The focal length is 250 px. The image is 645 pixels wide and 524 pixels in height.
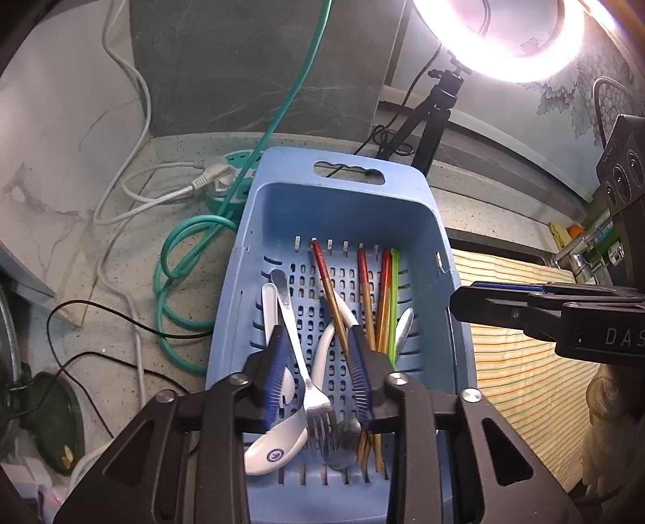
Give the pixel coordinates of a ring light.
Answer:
[504, 36]

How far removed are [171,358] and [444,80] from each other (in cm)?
40.5

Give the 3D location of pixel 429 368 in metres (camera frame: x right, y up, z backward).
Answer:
(0.097, -0.087, -0.188)

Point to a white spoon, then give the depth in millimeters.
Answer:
[273, 445], 148 millimeters

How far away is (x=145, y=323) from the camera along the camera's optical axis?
20.7 cm

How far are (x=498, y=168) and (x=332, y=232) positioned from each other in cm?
35.1

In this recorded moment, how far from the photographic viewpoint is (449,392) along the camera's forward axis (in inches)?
6.07

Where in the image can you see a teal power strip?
(238, 164)

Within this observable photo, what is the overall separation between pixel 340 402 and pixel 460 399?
149mm

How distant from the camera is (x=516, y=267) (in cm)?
26.3

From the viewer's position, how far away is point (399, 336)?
0.213 metres

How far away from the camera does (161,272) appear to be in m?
0.234

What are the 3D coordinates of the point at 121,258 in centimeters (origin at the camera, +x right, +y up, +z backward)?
(-24.5, 1.2, -23.7)

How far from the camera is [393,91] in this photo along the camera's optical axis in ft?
0.975

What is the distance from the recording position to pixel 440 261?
202 millimetres

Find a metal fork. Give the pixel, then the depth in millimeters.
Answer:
(318,407), 169 millimeters

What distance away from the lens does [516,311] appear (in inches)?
3.20

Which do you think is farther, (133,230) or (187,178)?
(187,178)

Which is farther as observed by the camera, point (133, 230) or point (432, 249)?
point (133, 230)

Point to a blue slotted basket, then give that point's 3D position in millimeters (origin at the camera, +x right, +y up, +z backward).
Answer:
(346, 213), at (28, 54, -238)

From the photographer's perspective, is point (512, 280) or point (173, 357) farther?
point (512, 280)

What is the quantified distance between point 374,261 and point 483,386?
0.178m
